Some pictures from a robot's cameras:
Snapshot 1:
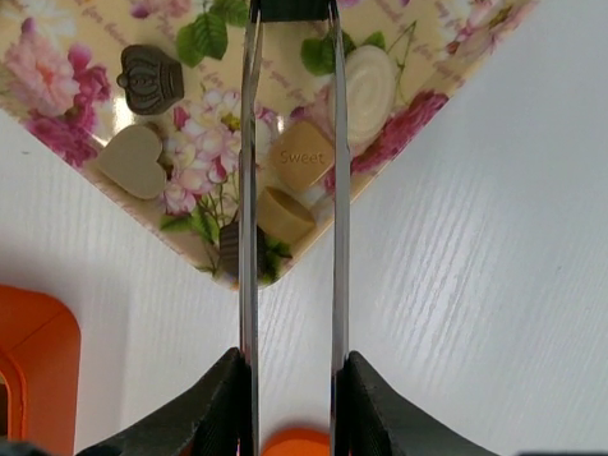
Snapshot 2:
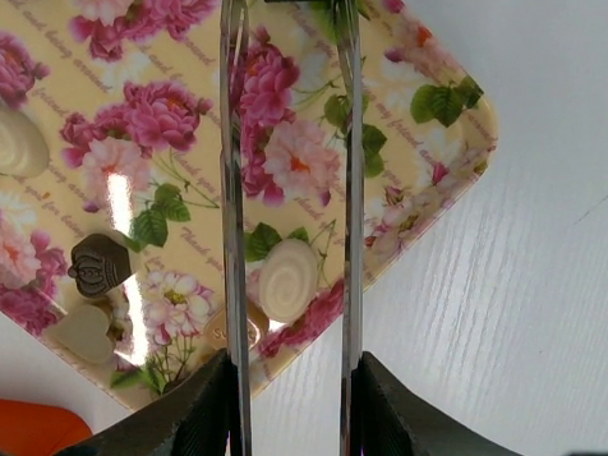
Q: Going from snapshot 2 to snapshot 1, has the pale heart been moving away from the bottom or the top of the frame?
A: the bottom
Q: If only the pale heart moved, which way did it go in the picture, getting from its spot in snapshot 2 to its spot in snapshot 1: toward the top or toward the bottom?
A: toward the top
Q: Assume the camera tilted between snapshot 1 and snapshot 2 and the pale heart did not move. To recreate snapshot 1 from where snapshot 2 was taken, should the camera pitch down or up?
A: down
